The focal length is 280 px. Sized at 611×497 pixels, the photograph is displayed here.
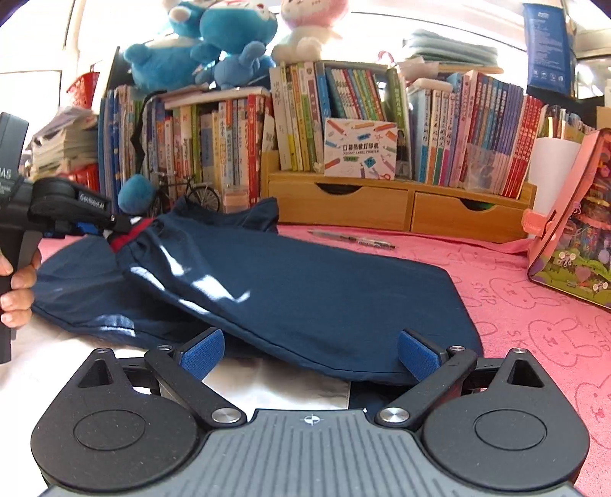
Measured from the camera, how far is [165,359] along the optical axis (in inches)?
3.07

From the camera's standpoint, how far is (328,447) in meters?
0.047

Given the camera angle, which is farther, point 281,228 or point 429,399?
point 281,228

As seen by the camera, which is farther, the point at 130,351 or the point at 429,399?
the point at 130,351

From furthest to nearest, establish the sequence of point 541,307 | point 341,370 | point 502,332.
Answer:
point 541,307
point 502,332
point 341,370

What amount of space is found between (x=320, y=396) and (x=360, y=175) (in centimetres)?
36.2

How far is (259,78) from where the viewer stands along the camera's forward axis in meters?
0.449

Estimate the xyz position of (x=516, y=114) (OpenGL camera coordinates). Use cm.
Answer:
(38.2, 27.8, -37.7)

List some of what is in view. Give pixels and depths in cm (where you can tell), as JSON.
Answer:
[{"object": "pen", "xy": [355, 239], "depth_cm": 42.2}, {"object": "pink bunny-print cloth", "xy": [535, 306], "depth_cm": 26.3}, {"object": "navy blue jacket", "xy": [306, 294]}, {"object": "pink bag", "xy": [573, 229]}]

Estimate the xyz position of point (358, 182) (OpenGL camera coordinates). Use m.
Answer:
(0.074, 0.130, -0.440)

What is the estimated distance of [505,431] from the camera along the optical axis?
42 millimetres

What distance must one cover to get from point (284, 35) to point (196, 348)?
598mm

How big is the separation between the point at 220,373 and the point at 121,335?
79 millimetres

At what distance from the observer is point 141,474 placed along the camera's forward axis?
0.033m

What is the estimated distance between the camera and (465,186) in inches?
17.36

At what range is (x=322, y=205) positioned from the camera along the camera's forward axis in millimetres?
458

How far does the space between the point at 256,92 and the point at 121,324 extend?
1.350ft

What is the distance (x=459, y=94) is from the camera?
0.376 metres
